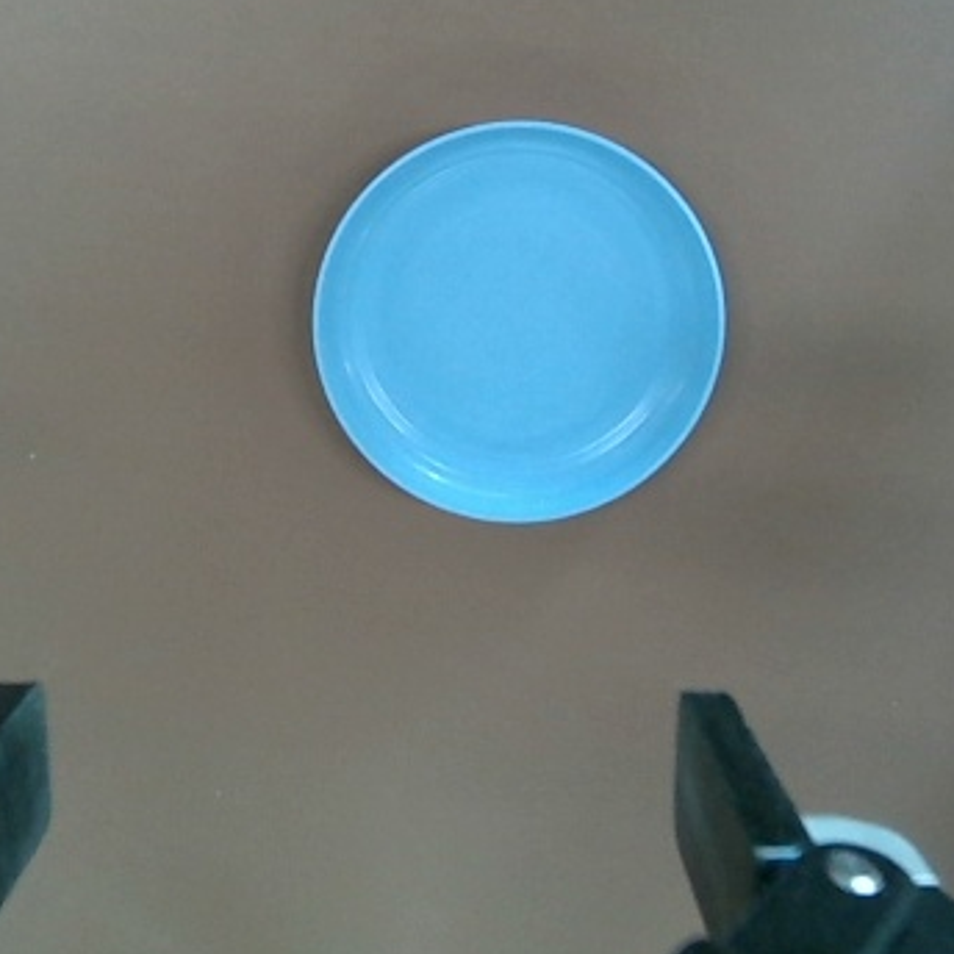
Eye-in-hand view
Robot self-check: advance 90 centimeters in gripper direction; still short of the blue plate @ x=519, y=309? Yes or no? No
Across and up/down, how far is the blue plate @ x=519, y=309 from where the TCP is pointing in cm? Right 5.3 centimeters / up 2.4 centimeters
